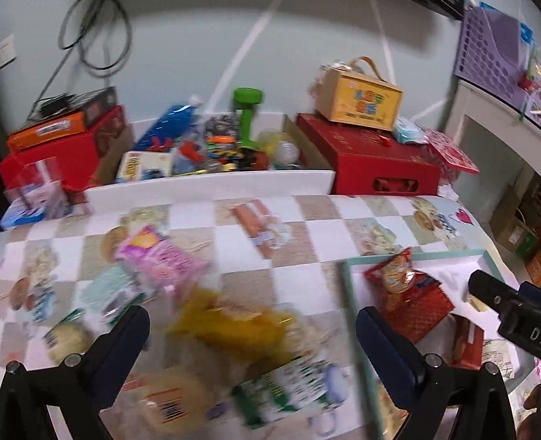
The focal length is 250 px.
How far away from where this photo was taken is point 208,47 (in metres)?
0.467

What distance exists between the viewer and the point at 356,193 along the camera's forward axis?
48.2 centimetres

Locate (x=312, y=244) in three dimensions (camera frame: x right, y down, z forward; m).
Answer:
(0.055, 0.031, 0.318)

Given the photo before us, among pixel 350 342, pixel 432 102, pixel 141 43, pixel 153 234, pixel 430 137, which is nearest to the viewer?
pixel 350 342

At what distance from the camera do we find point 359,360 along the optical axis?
21.2 cm

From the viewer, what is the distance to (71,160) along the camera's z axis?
0.362 m

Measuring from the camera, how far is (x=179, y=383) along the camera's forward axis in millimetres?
137

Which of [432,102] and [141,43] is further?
[432,102]

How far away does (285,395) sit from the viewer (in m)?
0.156

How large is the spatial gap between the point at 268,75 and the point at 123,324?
2.034 feet

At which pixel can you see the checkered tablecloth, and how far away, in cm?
[292, 283], 27.5 cm

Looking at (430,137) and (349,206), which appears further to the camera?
(430,137)

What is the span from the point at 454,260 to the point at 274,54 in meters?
0.576

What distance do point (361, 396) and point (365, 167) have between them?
0.408m

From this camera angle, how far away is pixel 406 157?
50.4 centimetres

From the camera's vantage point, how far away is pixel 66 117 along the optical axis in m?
0.323

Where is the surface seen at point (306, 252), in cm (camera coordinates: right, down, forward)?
(4.6, 4.1, 30.7)

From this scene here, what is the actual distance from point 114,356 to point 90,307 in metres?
0.183
